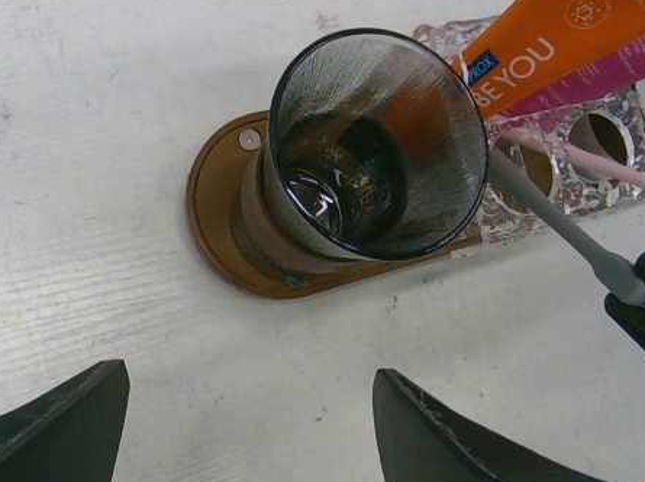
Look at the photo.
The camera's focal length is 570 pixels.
- How big is the sideways gap from the hand to the orange toothpaste, and which way, in centimeters? Round it.
- 11 centimeters to the right.
- How far from the camera would you say the orange toothpaste is, in centimeters? Round it.
- Approximately 20 centimeters.
